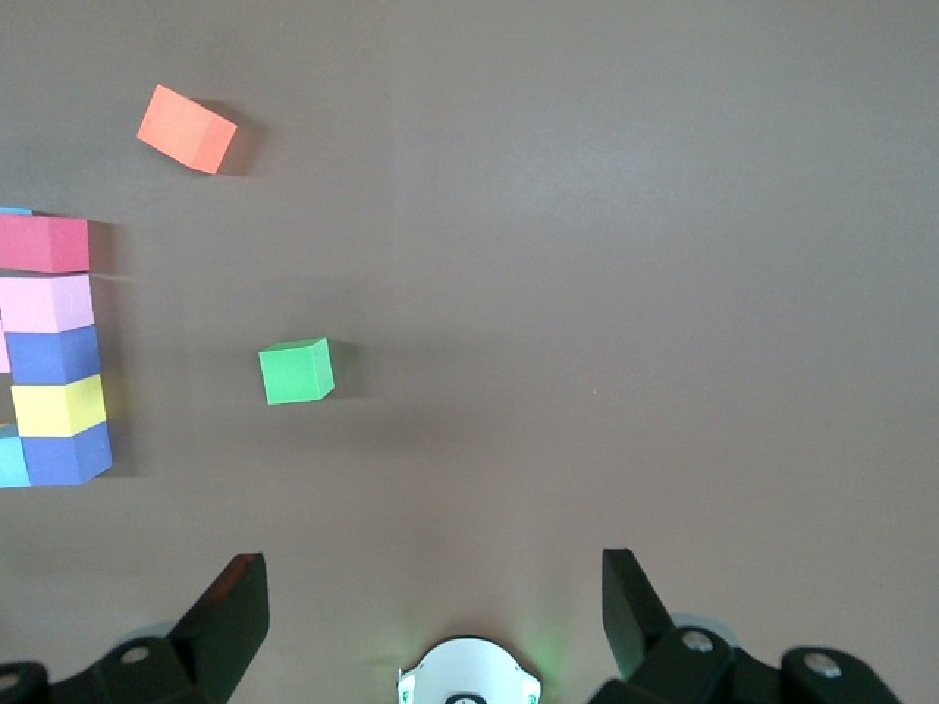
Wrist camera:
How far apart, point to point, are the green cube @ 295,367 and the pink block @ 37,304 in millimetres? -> 288 millimetres.
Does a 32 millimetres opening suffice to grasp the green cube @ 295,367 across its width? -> Nope.
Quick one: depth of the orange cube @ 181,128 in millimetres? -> 574 millimetres.
